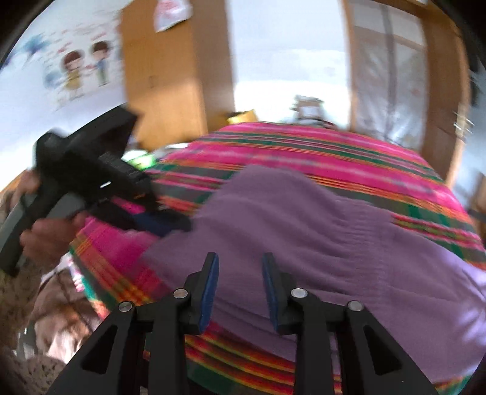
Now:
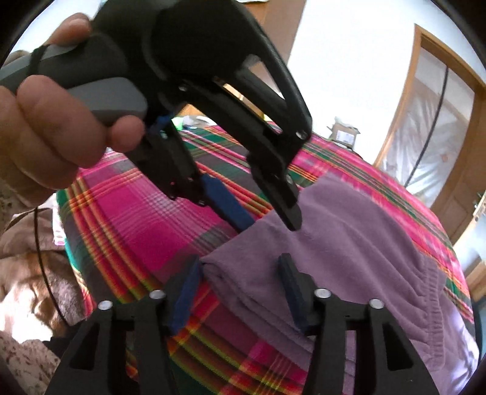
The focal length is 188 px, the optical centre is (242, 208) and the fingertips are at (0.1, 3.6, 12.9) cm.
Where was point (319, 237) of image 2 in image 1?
[228, 225]
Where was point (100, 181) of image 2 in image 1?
[93, 230]
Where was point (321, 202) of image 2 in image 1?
[234, 191]
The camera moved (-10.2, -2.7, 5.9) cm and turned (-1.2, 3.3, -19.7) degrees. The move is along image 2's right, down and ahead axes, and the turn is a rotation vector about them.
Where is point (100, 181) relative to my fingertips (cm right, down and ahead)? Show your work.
Match in image 1: (93, 230)
Lens distortion: too large to triangulate
Depth by eye ≈ 17.2 cm
Right of the camera ≈ -16.8 cm
Down from the camera ≈ -3.1 cm
Offset = (right, down, depth) − fingertips = (-16.8, -3.1, 17.2) − (0.1, 3.6, 12.9) = (-16.9, -6.7, 4.3) cm
Between the fingers? no
